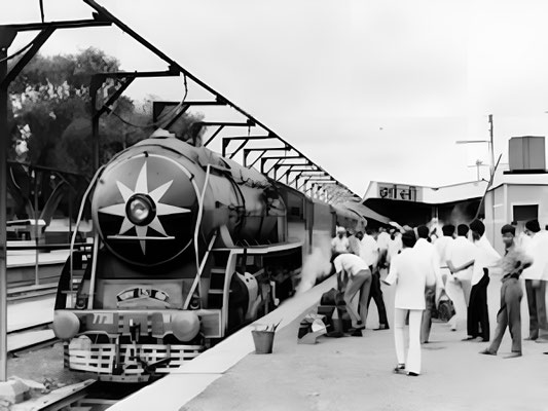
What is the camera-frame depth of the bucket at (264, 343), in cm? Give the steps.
Edges: (263, 329), (263, 354)
Actual size parallel to the image plane ~ 30.3 cm
Apparent size = 354 - 329 = 25 px
Focal length ~ 690 px
Distance from the camera = focal length * actual size / apparent size = 690 * 30.3 / 25 = 836.3 cm
